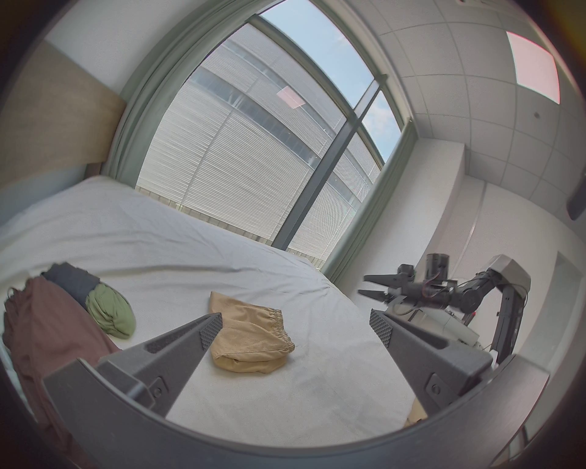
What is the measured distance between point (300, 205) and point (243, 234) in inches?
24.45

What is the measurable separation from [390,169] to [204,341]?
94.58 inches

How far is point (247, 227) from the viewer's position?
1431mm

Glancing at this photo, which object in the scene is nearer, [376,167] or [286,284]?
[286,284]

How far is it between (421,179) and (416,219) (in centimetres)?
62.3

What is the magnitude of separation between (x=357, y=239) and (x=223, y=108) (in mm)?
1979

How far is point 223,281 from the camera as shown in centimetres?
58.9

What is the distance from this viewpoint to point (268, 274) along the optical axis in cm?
89.2

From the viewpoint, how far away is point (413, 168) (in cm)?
190.7

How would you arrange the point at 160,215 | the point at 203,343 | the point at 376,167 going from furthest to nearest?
the point at 376,167 → the point at 160,215 → the point at 203,343

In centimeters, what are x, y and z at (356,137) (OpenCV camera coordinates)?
(74.6, -114.9, 161.0)

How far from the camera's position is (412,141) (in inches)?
74.59

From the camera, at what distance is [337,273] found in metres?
2.034

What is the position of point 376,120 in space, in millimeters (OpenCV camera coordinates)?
(1107, -1520, 1665)

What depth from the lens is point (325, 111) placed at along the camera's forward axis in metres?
1.345

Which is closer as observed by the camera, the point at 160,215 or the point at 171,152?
the point at 160,215

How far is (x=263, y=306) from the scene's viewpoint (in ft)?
1.948

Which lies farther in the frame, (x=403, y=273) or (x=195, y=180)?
(x=195, y=180)

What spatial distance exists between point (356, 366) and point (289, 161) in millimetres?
1526

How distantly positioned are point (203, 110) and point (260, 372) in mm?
1462

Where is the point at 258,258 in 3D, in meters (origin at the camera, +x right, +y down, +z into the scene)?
(-0.227, 0.154, 1.033)

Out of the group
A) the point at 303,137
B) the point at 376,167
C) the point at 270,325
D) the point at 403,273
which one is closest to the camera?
the point at 403,273

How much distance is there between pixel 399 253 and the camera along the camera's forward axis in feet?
5.714
